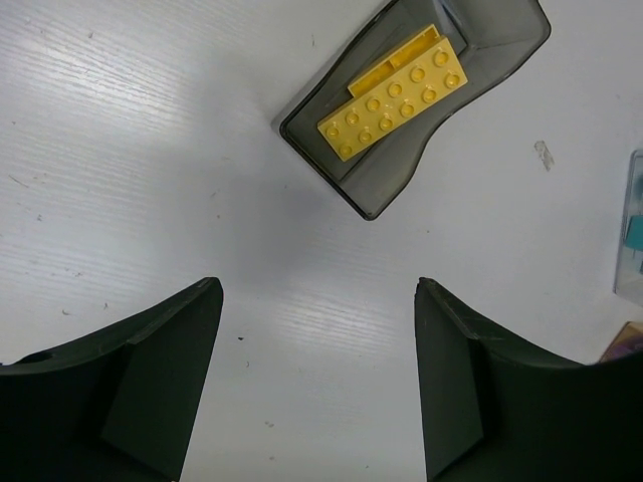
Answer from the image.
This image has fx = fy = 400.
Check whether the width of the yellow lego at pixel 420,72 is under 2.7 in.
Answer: Yes.
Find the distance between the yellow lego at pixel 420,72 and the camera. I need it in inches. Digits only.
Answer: 9.5
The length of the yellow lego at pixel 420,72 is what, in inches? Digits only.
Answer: 3.7
